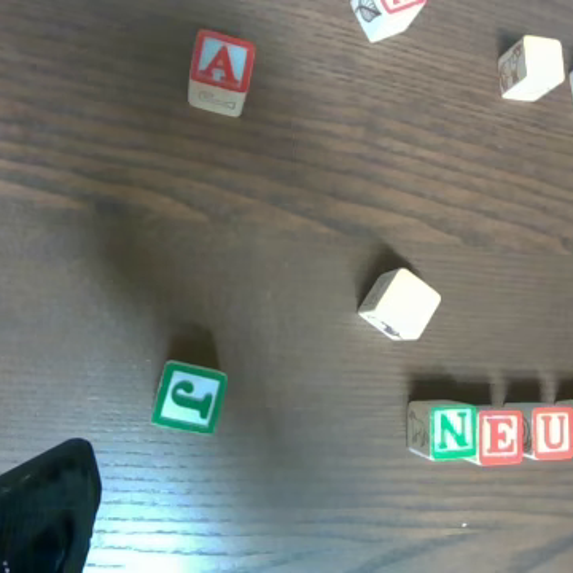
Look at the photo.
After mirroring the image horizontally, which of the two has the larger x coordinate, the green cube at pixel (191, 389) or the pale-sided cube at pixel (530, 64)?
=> the green cube
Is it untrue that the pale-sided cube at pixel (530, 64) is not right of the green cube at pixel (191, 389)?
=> yes
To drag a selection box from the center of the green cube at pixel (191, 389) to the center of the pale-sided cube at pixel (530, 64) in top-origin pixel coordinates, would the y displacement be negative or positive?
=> negative
